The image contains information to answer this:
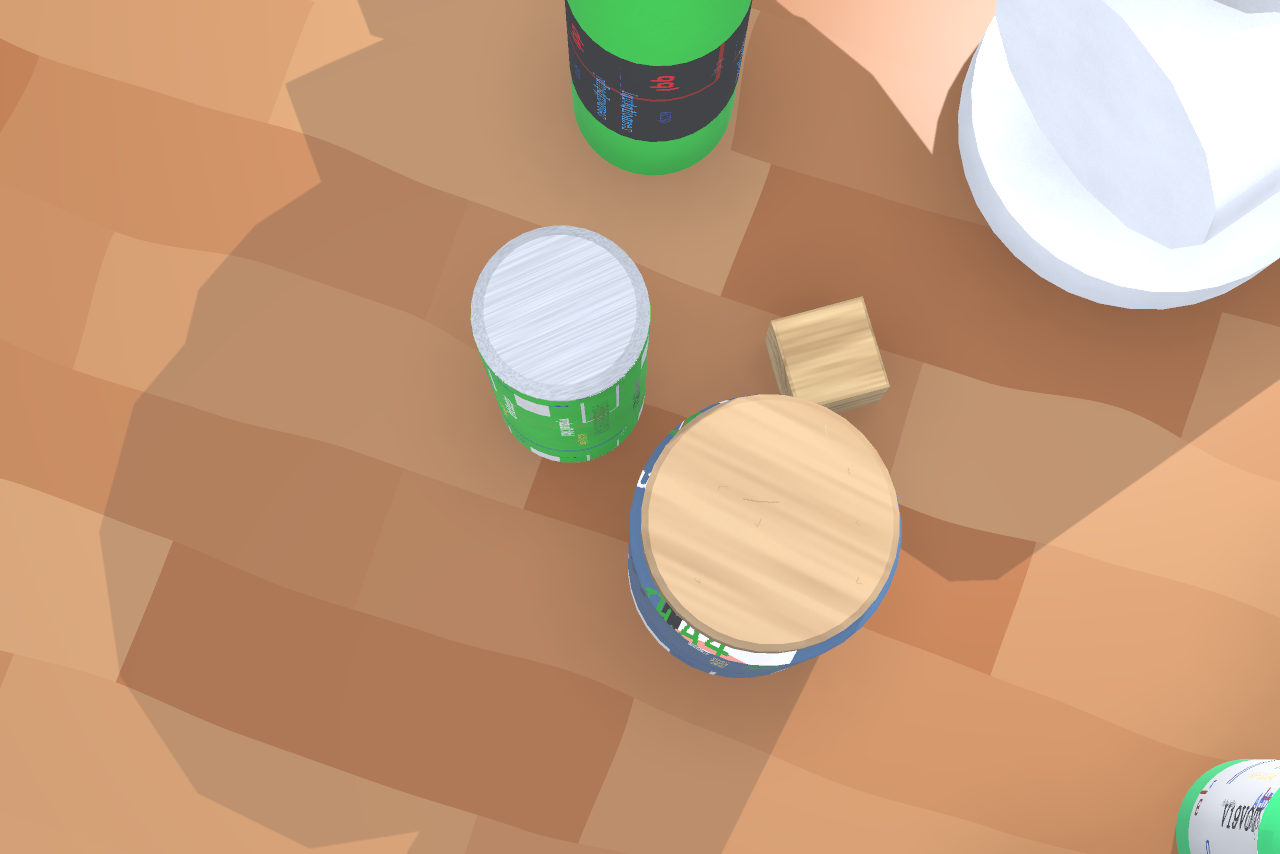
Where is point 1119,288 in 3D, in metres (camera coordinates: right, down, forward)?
(0.169, -0.049, 0.660)

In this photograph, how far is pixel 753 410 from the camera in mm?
533

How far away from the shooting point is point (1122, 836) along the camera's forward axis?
65.7 centimetres

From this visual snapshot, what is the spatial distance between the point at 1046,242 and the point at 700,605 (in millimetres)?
217

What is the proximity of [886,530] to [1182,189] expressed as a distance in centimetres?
13.9

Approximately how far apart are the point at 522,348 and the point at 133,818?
24.0cm

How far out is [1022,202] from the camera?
2.158 ft

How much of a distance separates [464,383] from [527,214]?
0.07 m

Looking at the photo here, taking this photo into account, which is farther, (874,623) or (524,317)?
(874,623)

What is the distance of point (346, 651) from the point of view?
2.180 feet

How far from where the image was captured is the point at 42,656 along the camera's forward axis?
663 mm

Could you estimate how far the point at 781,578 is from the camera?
0.53 m

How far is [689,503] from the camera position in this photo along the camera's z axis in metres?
0.53

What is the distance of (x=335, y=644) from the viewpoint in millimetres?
665

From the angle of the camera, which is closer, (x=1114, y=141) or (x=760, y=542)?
(x=760, y=542)

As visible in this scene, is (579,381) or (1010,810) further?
(1010,810)

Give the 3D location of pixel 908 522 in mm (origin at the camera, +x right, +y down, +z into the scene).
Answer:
(97, 34, 674)
